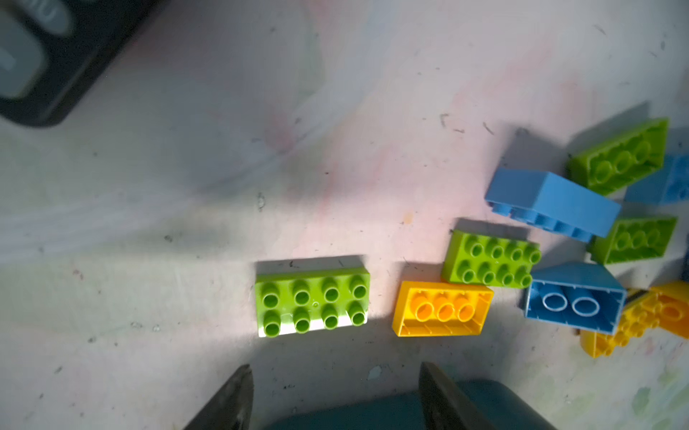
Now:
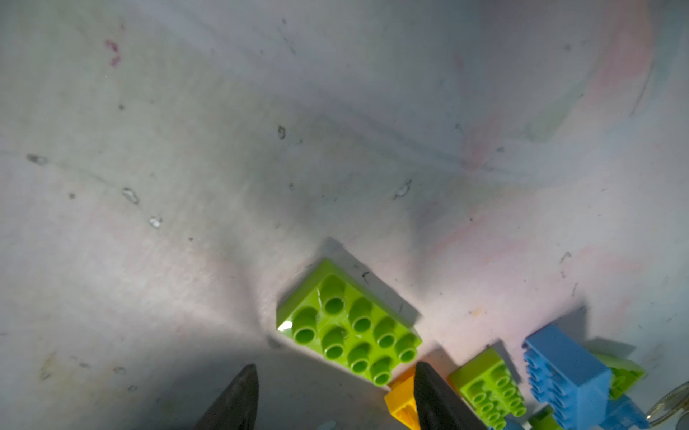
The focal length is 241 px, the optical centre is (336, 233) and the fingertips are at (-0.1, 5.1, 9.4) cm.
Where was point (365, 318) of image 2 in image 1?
[299, 292]
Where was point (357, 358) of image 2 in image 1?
[325, 317]
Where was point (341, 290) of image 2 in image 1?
[272, 288]
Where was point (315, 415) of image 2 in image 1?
[357, 370]
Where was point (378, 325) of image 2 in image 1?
[322, 287]
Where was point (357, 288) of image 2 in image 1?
[286, 278]
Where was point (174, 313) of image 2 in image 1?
[207, 365]
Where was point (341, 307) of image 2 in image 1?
[276, 298]
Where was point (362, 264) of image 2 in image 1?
[283, 260]
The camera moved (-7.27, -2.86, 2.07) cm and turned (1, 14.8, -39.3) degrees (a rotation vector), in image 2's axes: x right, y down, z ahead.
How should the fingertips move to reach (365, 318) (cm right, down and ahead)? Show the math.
Match in image 1: (299, 292)
Lens distortion: small
Corrected for the turn = (299, 292) rotated by (-1, -14.8, 39.3) degrees = (201, 240)
Parallax in x = 201 - 365 = -164 px
Pixels from centre = 201 - 336 = -135 px
Depth = (focal length * move right - pixels from centre * move ahead) / parallax = (241 * (-7.27) - (-135) * 2.07) / (-164) = (-1752.07 - (-279.45)) / (-164) = -1472.62 / (-164) = 9.0 cm
Right of the camera ~ 1.1 cm
Down from the camera ~ 2.9 cm
Offset = (right, down, depth) - fingertips = (1.1, 2.9, 9.0) - (-0.1, 5.1, 9.4) = (1.2, -2.2, -0.4) cm
Would the fingertips close on that exact spot? no
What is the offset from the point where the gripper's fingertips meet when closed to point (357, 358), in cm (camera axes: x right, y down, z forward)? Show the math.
Match in image 1: (325, 317)
Lens distortion: small
Corrected for the turn = (325, 317) rotated by (-1, -14.8, 39.3) degrees = (207, 278)
Parallax in x = 207 - 357 = -150 px
Pixels from centre = 207 - 336 = -129 px
Depth = (focal length * move right - pixels from centre * move ahead) / parallax = (241 * (-7.27) - (-129) * 2.07) / (-150) = (-1752.07 - (-267.03)) / (-150) = -1485.04 / (-150) = 9.9 cm
Right of the camera ~ 0.9 cm
Down from the camera ~ 4.8 cm
Offset = (right, down, depth) - fingertips = (0.9, 4.8, 9.9) - (-0.1, 5.1, 9.4) = (1.0, -0.3, 0.5) cm
Would the fingertips close on that exact spot? maybe
